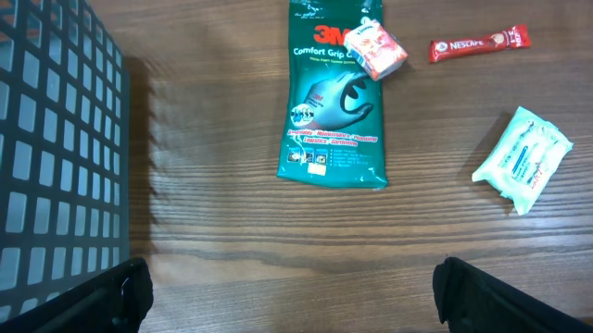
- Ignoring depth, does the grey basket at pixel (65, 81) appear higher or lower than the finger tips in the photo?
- higher
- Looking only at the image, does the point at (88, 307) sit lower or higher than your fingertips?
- lower
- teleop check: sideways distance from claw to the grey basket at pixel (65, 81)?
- 8.1 in to the left
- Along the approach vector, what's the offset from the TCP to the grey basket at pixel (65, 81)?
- approx. 7.8 in
